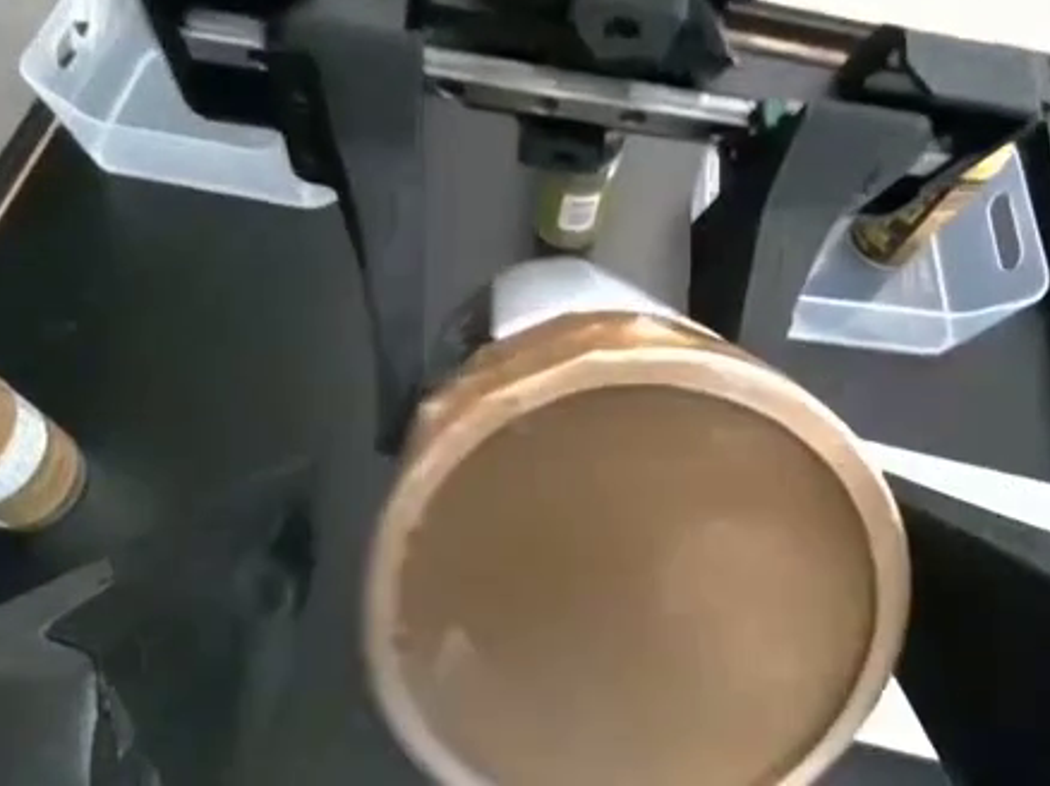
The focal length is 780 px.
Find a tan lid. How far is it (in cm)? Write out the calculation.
Pixel: (638, 583)
Endpoints: (375, 549), (902, 549)
Apparent size = 902 - 375 = 527 px
True size ≈ 5.7 cm
Depth = focal length * true size / apparent size = 780 * 5.7 / 527 = 8.4 cm
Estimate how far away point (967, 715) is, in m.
0.08
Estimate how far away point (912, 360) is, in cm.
51.7
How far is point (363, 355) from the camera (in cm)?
49.0
